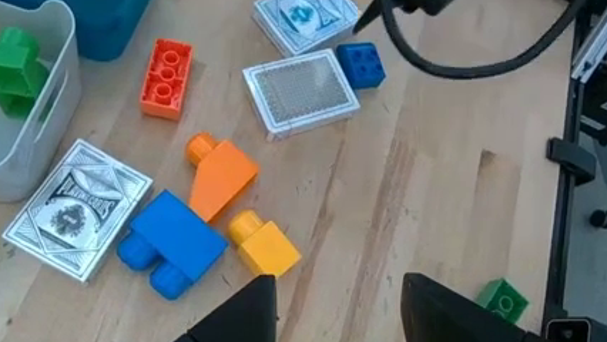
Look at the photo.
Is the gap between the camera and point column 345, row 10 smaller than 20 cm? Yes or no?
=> no
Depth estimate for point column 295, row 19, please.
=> 44.5 cm
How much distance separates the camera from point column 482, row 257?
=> 42.7 cm
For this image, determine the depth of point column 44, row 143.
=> 32.4 cm
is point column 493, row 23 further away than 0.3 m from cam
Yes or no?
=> yes
